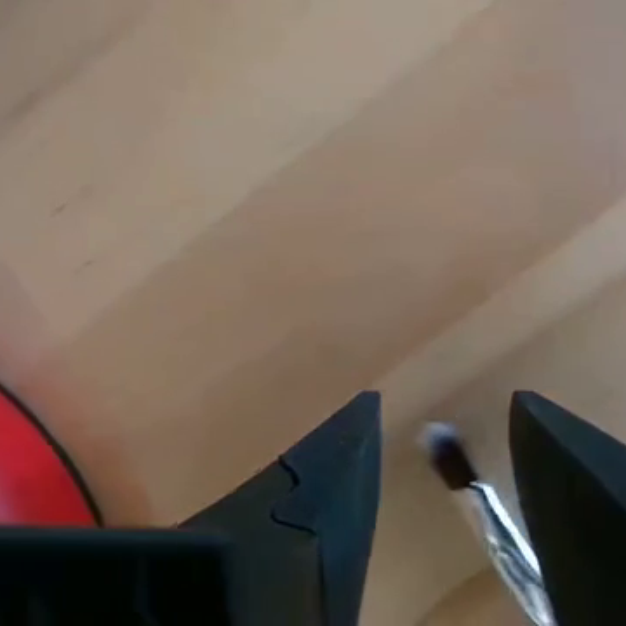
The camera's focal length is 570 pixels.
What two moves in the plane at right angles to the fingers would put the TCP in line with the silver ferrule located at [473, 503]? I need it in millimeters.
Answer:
9 mm right, then 16 mm down
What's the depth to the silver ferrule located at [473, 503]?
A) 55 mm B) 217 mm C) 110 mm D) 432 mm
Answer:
C
